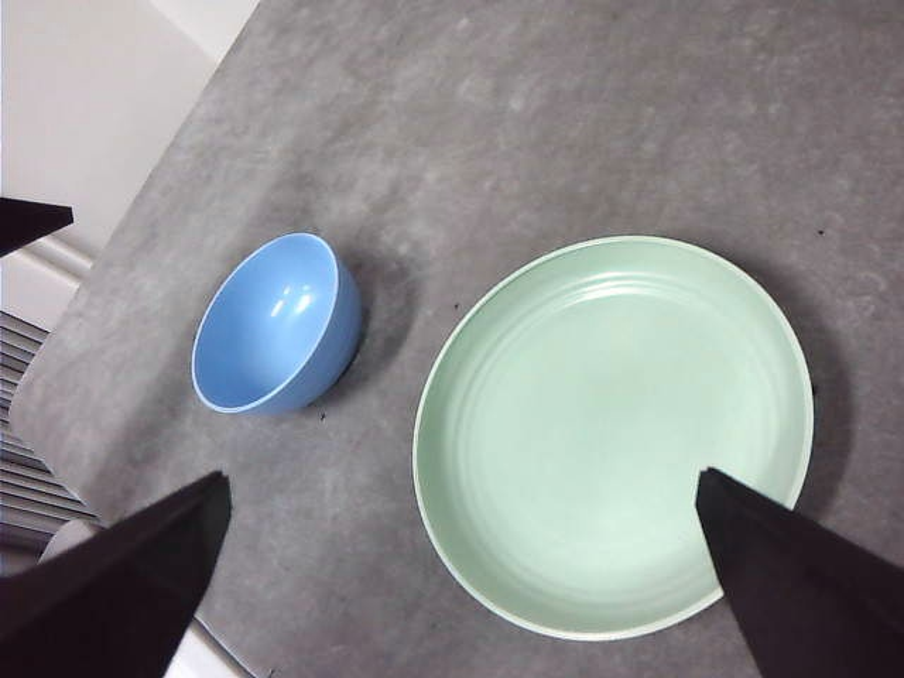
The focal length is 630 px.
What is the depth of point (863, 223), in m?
0.30
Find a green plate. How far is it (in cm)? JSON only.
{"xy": [629, 363], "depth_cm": 33.3}
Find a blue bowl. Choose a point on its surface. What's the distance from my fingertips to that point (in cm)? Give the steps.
Where the fingertips would meet: at (468, 490), depth ≈ 12.3 cm
Blue bowl: at (277, 335), depth ≈ 49.4 cm
Forward = object depth - fingertip depth = 49.4 - 12.3 = 37.1 cm
Right of the fingertips ≈ -14.5 cm
Down from the fingertips ≈ -3.1 cm
Total distance = sqrt(forward^2 + right^2 + down^2) = sqrt(37.1^2 + (-14.5)^2 + (-3.1)^2) = 40.0 cm
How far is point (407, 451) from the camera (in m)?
0.39
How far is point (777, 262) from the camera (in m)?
0.32
